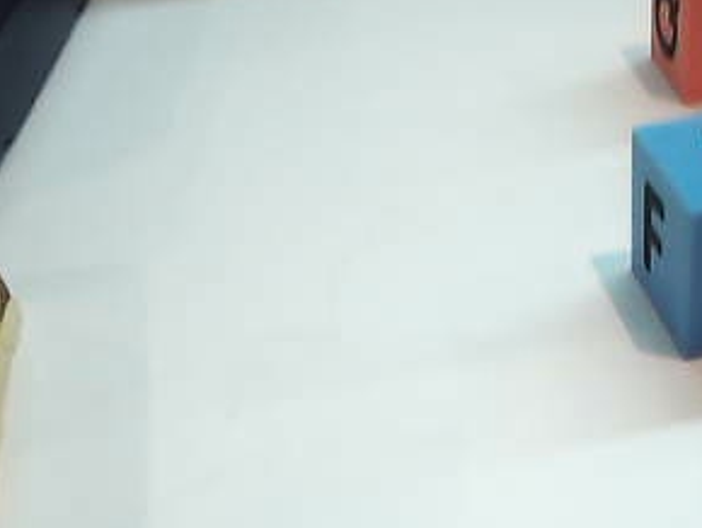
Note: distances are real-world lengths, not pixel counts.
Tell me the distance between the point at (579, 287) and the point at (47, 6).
32.5 cm

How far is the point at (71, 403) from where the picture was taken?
33.7 cm

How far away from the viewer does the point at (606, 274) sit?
34.8 cm

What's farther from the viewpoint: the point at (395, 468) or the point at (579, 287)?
The point at (579, 287)

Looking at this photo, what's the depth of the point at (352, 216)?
40.2 cm

